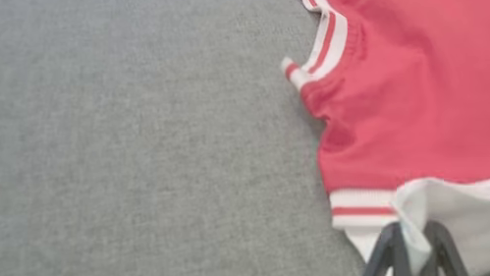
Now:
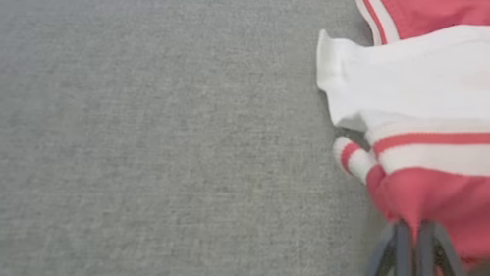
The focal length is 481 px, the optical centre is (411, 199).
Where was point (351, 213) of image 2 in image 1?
[279, 192]
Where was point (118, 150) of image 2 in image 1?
[63, 170]
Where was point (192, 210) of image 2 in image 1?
[143, 211]
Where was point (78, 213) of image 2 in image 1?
[42, 229]
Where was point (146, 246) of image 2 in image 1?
[110, 246]
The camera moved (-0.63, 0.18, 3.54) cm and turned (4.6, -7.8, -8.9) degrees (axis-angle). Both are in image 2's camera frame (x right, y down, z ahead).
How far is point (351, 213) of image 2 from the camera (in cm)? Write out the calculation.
In image 1: (279, 192)
Lens distortion: small
With the camera's turn undone = (279, 192) rotated by (-4.6, 7.8, 8.9) degrees = (347, 215)
Shift in x = 347 - 351 = -4 px, too small to triangulate
Estimated depth ≈ 15.0 cm
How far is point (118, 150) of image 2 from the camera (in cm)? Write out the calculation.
In image 1: (63, 170)
Lens distortion: too large to triangulate
Estimated depth ≈ 15.1 cm
